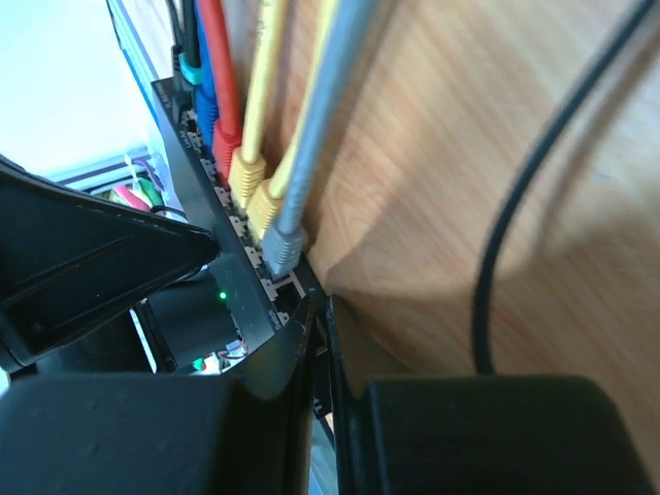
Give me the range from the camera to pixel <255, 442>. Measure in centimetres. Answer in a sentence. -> Pixel <255, 442> appears at a camera distance of 4.9 cm.
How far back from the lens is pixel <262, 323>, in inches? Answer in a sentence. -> The camera is separated from pixel <262, 323> by 6.2 in.
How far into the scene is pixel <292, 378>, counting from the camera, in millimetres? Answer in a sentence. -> Measured from the camera, pixel <292, 378> is 72 mm away.
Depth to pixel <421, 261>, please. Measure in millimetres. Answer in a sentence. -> The camera sees pixel <421, 261> at a depth of 90 mm.
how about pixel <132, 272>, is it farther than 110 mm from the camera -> Yes.
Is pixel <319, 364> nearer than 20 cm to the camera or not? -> Yes.
